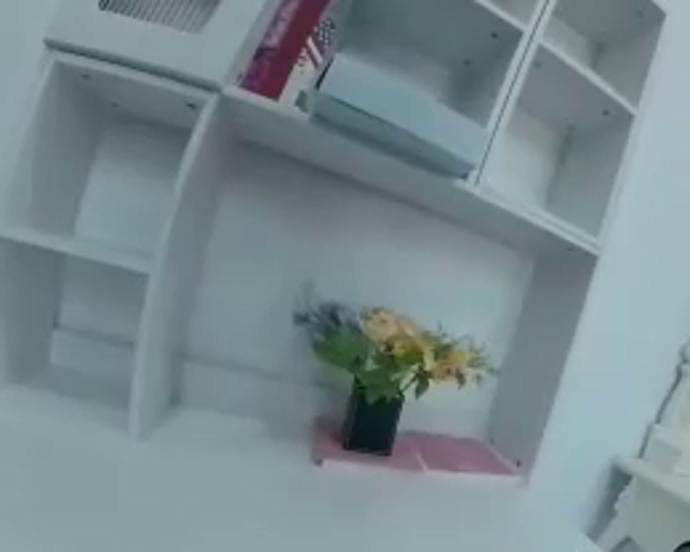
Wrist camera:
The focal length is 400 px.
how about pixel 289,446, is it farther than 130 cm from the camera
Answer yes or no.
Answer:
No
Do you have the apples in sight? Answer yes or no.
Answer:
No
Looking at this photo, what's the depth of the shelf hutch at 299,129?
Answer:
~66.8 cm
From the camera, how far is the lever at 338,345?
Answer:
I can't see the lever here.
